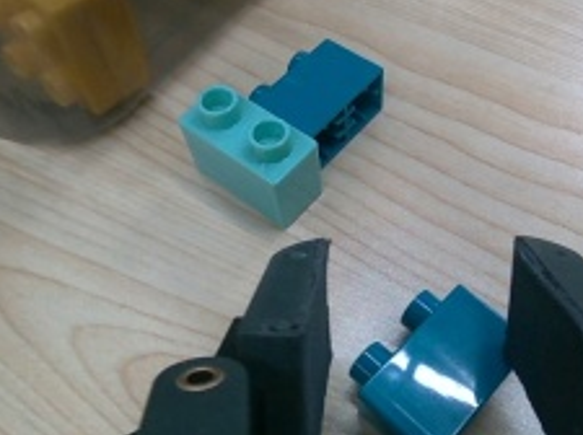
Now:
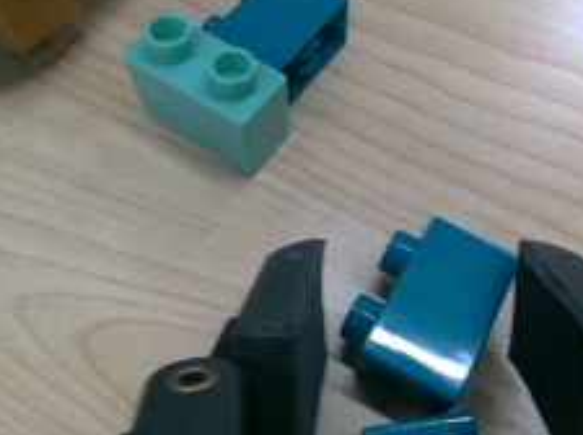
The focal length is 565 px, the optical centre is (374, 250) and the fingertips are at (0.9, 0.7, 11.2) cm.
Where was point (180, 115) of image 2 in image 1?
[224, 173]
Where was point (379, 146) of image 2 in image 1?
[404, 206]
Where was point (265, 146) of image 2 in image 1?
[298, 203]
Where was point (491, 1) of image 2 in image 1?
[524, 71]
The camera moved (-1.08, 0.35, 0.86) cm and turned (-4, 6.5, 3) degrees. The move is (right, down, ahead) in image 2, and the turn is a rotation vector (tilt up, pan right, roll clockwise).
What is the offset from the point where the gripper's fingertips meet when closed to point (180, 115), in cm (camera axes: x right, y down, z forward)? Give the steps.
In image 1: (224, 173)
Lens distortion: small
With the camera's turn undone = (224, 173) rotated by (4, -6.5, -3) degrees = (146, 139)
Shift in x = 146 - 180 = -34 px
Pixels from centre = 146 - 374 = -228 px
Depth = (focal length * move right - pixels from centre * move ahead) / shift = (565 * (-1.08) - (-228) * 0.86) / (-34) = (-610.2 - (-196.08)) / (-34) = -414.12 / (-34) = 12.2 cm
Right of the camera = (x - centre x) * depth / focal length = (180 - 374) * 12.2 / 565 = -4.2 cm
Down from the camera = (y - centre y) * depth / focal length = (115 - 250) * 12.2 / 565 = -2.9 cm
From the fingertips = (right, down, depth) - fingertips = (-4.2, -2.9, 12.2) - (0.9, 0.7, 11.2) = (-5.1, -3.6, 1.0) cm
Between the fingers? no
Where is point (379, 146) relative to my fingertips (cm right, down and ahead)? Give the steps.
In image 1: (404, 206)
Lens distortion: small
With the camera's turn undone = (404, 206) rotated by (4, -6.5, -3) degrees = (336, 166)
Shift in x = 336 - 379 = -43 px
Pixels from centre = 336 - 374 = -38 px
Depth = (focal length * move right - pixels from centre * move ahead) / shift = (565 * (-1.08) - (-38) * 0.86) / (-43) = (-610.2 - (-32.68)) / (-43) = -577.52 / (-43) = 13.4 cm
Right of the camera = (x - centre x) * depth / focal length = (379 - 374) * 13.4 / 565 = 0.1 cm
Down from the camera = (y - centre y) * depth / focal length = (146 - 250) * 13.4 / 565 = -2.5 cm
From the fingertips = (right, down, depth) - fingertips = (0.1, -2.5, 13.4) - (0.9, 0.7, 11.2) = (-0.8, -3.2, 2.2) cm
Between the fingers? no
